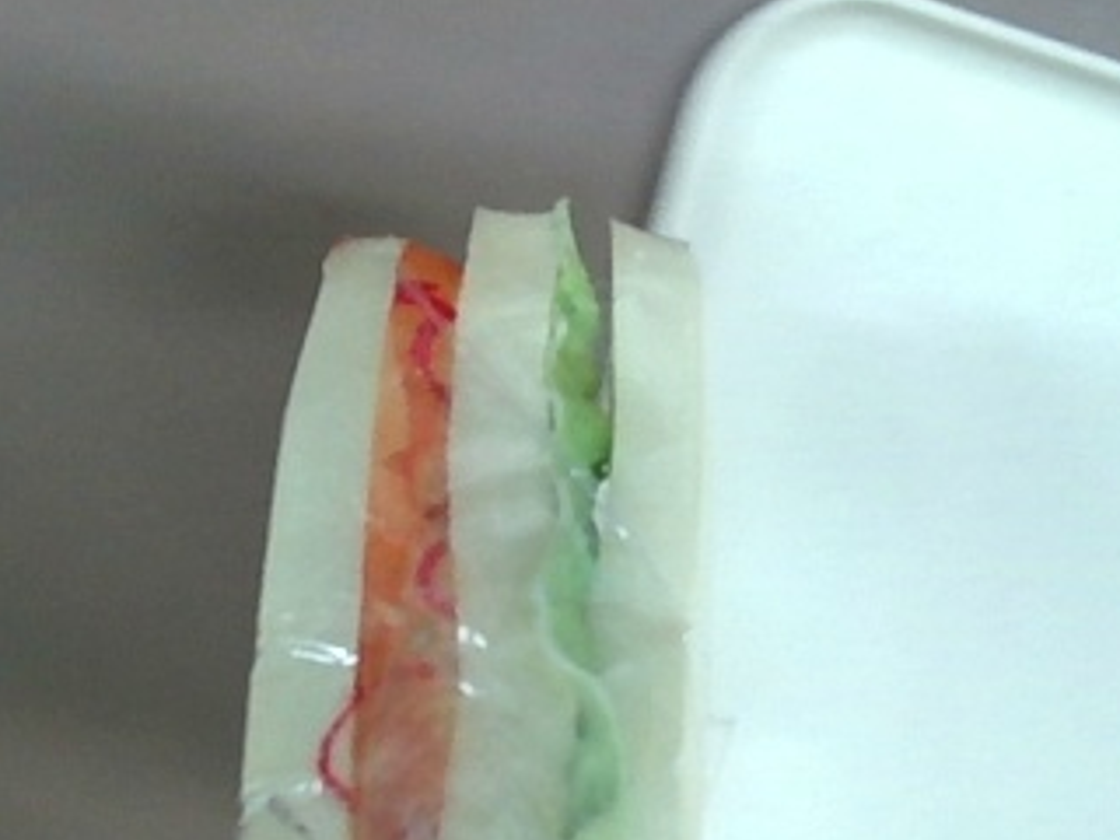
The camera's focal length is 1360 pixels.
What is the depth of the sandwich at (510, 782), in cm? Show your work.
Actual size ≈ 3.8 cm
Opposite edges: (243, 772), (695, 790)
Size in pixels = √((695 - 243)² + (790 - 772)²) = 452 px
Depth = focal length × actual size / size in pixels = 1360 × 3.8 / 452 = 11.4 cm
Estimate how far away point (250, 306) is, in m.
0.303
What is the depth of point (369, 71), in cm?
28.8
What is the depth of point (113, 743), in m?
0.335
